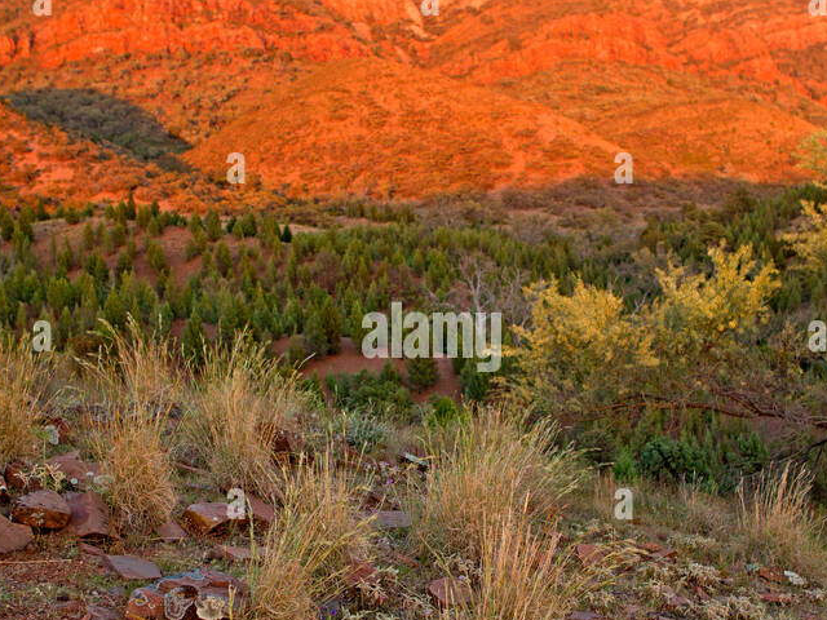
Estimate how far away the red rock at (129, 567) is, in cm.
398.2
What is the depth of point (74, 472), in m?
4.836
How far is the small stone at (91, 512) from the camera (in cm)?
430.9
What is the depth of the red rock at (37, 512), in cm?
418.9
